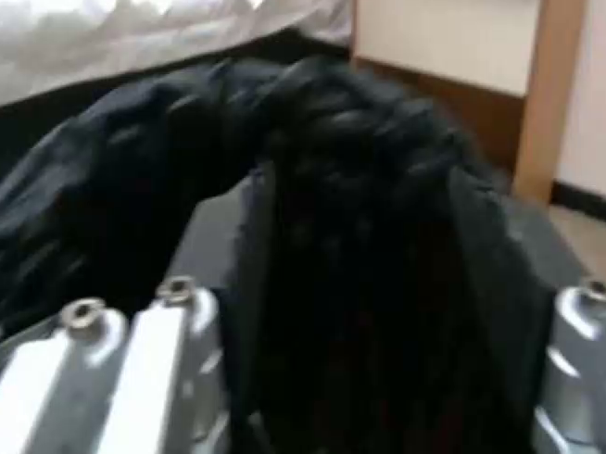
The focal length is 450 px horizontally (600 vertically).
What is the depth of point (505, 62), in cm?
80.9
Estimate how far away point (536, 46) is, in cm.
77.7
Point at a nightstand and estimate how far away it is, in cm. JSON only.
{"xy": [478, 31], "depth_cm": 82.3}
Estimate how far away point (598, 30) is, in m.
0.993
